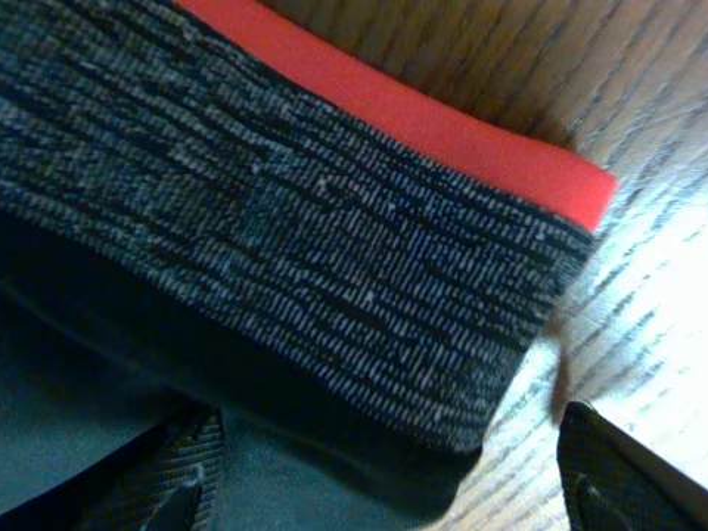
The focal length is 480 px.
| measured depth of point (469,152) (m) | 0.068 |
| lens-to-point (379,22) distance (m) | 0.072 |
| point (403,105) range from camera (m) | 0.070 |
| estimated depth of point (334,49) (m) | 0.072 |
